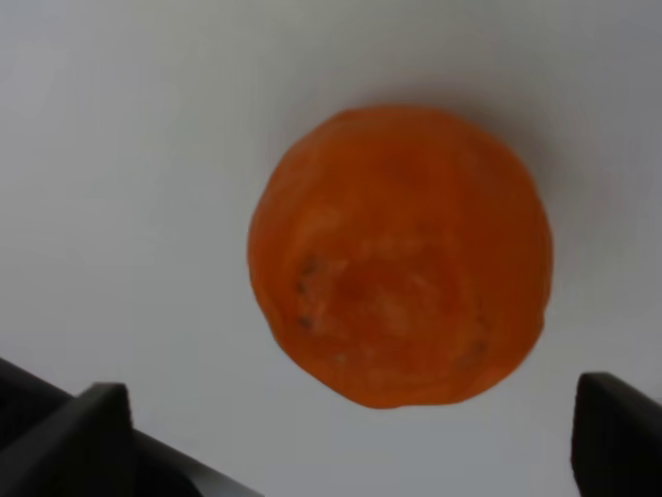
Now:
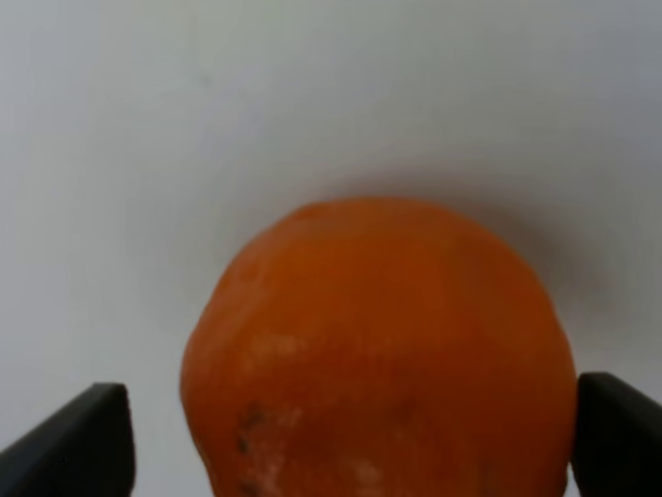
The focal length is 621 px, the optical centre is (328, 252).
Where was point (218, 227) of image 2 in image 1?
[246, 132]
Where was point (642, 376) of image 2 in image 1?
[595, 248]
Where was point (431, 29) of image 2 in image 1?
out of view
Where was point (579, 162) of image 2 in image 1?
[542, 68]
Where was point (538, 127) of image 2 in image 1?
[508, 39]
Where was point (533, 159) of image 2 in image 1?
[504, 67]
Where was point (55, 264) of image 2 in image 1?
[112, 167]
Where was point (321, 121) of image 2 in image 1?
[329, 38]
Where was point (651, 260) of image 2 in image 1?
[601, 150]
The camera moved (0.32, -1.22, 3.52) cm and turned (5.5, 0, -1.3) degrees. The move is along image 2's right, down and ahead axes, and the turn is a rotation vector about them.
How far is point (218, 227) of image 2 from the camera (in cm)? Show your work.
In image 1: (246, 132)
Lens distortion: small
Corrected for the turn = (246, 132) rotated by (-5.5, 0, 1.3) degrees = (249, 191)
Parallax in y = 191 - 227 = -36 px
Pixels from centre = 191 - 252 = -61 px
Depth = (focal length * move down - pixels from centre * move ahead) / parallax = (621 * (-1.22) - (-61) * 3.52) / (-36) = (-757.62 - (-214.72)) / (-36) = -542.9 / (-36) = 15.1 cm
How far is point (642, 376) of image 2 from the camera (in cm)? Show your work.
In image 1: (595, 248)
Lens distortion: small
Corrected for the turn = (595, 248) rotated by (-5.5, 0, 1.3) degrees = (596, 314)
Parallax in y = 314 - 376 = -62 px
Pixels from centre = 314 - 252 = 62 px
Depth = (focal length * move down - pixels from centre * move ahead) / parallax = (621 * (-1.22) - 62 * 3.52) / (-62) = (-757.62 - 218.24) / (-62) = -975.86 / (-62) = 15.7 cm
